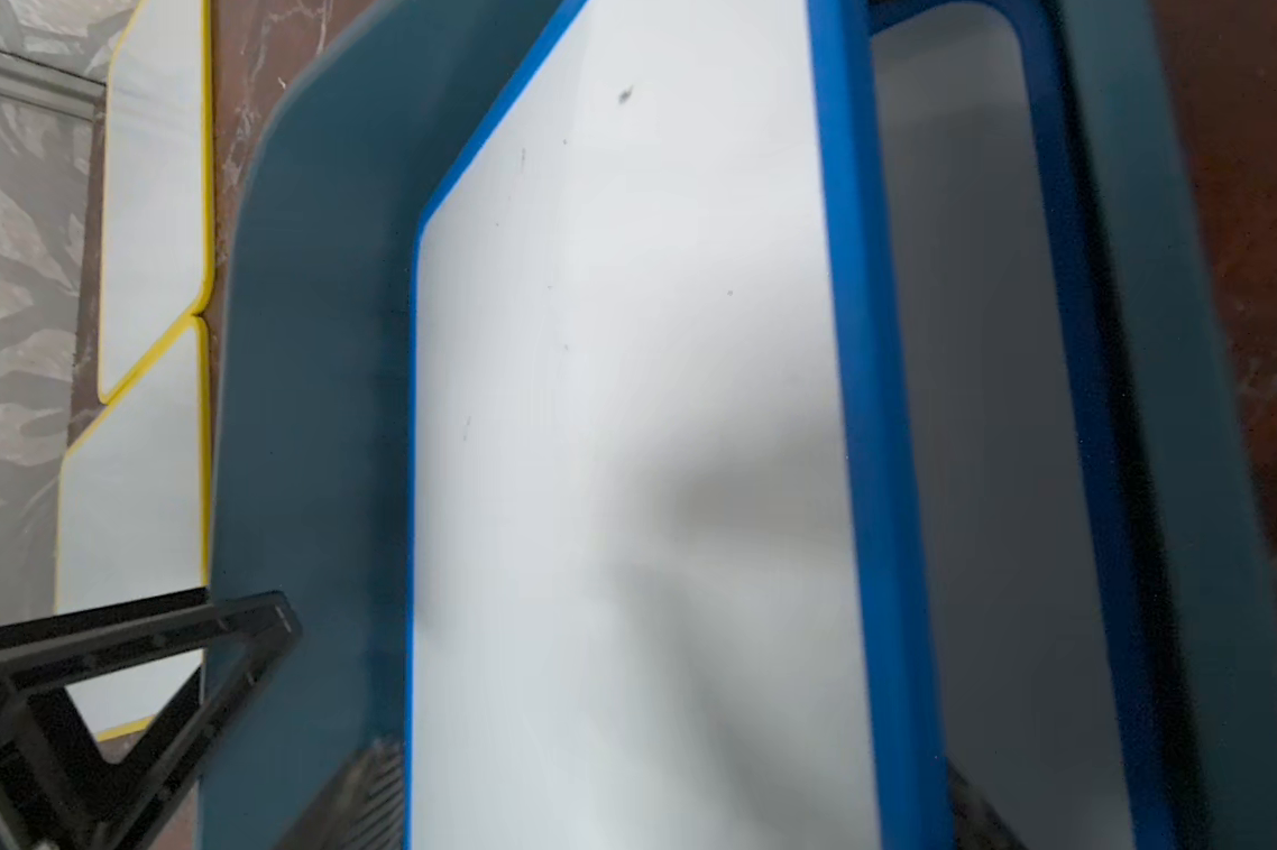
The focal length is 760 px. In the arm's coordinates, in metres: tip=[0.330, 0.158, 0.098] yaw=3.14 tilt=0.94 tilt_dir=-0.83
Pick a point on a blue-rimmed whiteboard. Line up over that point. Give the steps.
Blue-rimmed whiteboard: pixel (664, 323)
Where the gripper would land: (928, 667)
Gap right in the picture ≈ -0.009 m
Gap up in the picture ≈ 0.059 m
Picture right, in the arm's axes = (cos(yaw), sin(yaw)) = (cos(3.14), sin(3.14)) = (-1.000, 0.002)
Picture up, in the arm's axes = (-sin(yaw), cos(yaw)) = (-0.002, -1.000)
Move = gap right · picture right + gap up · picture up = -0.009 · (-1.000, 0.002) + 0.059 · (-0.002, -1.000) = (0.009, -0.059) m
Target = tip + move = (0.330, 0.158) + (0.009, -0.059) = (0.339, 0.099) m
Distance to move = √(0.009² + (-0.059)²) = 0.060 m
Lined up already (within 0.02 m)? 0.060 ≥ 0.02, so no
